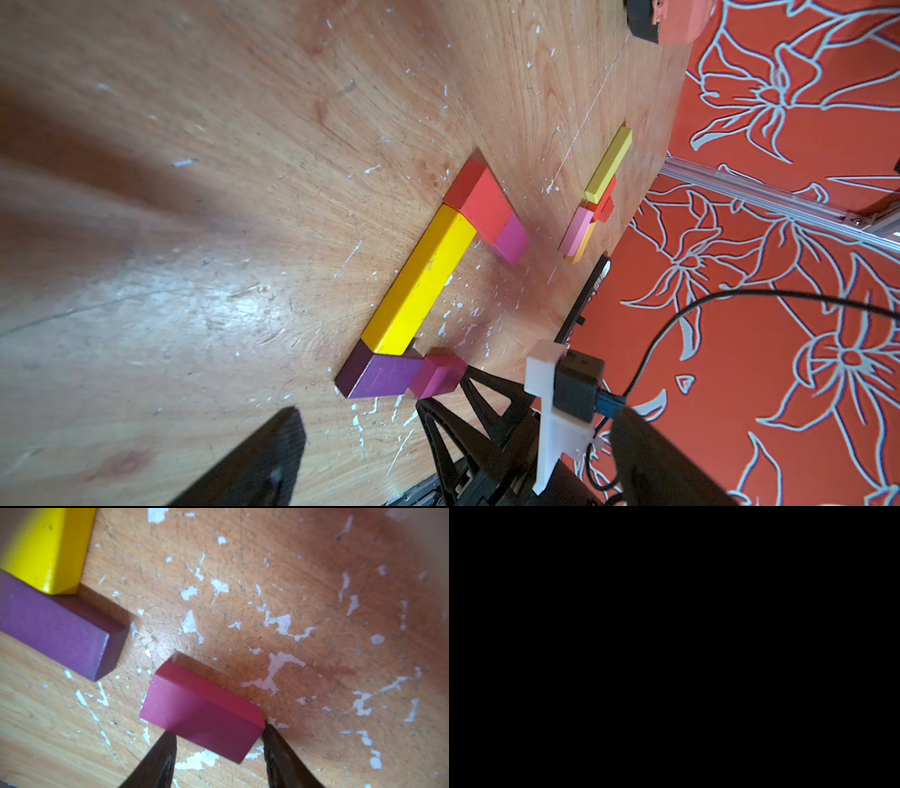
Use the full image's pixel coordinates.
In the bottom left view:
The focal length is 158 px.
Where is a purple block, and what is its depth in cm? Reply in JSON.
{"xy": [56, 629], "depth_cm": 7.4}
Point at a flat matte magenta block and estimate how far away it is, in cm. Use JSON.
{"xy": [201, 708], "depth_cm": 7.9}
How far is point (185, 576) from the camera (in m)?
0.079
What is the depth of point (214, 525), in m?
0.072
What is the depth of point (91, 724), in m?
0.111
